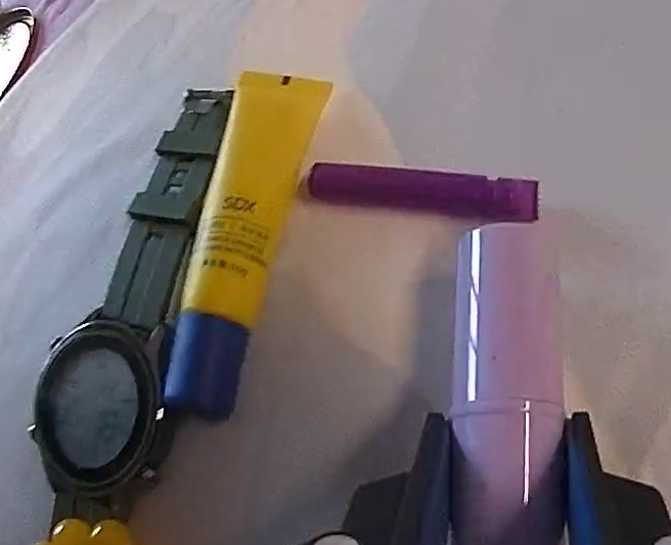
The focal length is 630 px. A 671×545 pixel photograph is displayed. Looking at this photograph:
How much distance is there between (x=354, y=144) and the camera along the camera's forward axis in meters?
0.17

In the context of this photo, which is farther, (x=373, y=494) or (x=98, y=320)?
(x=98, y=320)

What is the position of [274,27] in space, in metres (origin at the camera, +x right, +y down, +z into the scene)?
(-0.024, -0.082, 0.202)

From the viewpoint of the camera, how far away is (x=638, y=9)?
0.537 feet

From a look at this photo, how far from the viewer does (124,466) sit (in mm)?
144

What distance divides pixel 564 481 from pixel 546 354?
25 mm

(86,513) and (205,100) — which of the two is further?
(205,100)

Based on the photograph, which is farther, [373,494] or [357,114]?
[357,114]

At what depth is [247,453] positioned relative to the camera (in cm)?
14.7

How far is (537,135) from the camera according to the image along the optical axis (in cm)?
15.6

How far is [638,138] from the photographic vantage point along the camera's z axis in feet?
0.48

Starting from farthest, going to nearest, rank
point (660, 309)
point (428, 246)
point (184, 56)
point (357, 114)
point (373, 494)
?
point (184, 56) → point (357, 114) → point (428, 246) → point (660, 309) → point (373, 494)

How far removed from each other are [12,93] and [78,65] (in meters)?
0.04

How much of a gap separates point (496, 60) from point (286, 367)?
0.339 feet

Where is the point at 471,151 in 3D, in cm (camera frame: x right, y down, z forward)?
(3.5, -3.2, 16.0)

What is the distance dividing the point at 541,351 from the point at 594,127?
0.235 ft

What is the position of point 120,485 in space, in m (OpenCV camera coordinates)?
(-0.056, 0.050, 0.142)

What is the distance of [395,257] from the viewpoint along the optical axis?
0.15 metres

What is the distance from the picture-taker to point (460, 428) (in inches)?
4.50

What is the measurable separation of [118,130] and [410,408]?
0.456 feet

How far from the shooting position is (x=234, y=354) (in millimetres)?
144

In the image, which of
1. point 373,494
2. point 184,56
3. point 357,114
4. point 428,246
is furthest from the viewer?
point 184,56
